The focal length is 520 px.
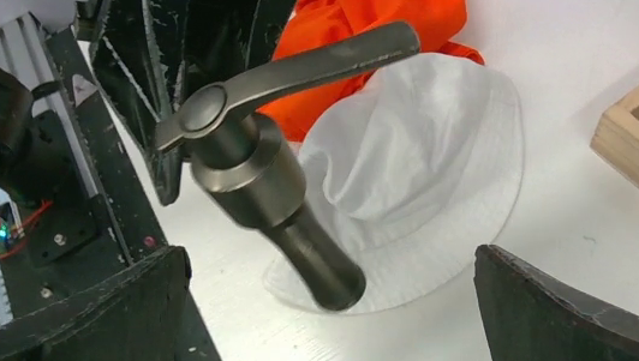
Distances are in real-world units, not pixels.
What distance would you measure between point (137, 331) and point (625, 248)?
1.328 ft

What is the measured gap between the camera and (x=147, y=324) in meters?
0.12

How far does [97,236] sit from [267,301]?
0.19 m

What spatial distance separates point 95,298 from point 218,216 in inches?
15.90

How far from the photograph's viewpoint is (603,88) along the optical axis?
1.575 feet

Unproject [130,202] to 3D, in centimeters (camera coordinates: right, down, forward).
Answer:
(-19.4, 2.2, 53.7)

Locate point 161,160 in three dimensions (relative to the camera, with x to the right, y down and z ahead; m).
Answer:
(-0.068, -0.009, 0.228)

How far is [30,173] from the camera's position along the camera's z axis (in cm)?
50.8

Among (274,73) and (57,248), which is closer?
(274,73)

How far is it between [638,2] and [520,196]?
25.9 centimetres

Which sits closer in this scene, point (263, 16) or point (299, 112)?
point (263, 16)

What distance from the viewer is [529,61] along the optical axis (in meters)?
0.51

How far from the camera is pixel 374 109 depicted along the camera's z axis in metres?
0.43

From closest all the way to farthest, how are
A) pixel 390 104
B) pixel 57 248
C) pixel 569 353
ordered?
pixel 569 353 < pixel 390 104 < pixel 57 248

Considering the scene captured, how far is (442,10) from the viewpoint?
1.624 ft

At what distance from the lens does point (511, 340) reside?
0.380 ft

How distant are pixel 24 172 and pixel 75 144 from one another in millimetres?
93

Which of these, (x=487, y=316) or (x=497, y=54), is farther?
(x=497, y=54)

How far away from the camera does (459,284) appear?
41.6 centimetres

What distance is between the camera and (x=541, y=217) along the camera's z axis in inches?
16.90

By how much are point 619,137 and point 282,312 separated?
310mm

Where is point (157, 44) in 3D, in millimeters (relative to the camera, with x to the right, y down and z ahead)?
(-64, -54, 209)

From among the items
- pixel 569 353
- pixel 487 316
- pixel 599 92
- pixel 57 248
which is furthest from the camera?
pixel 57 248
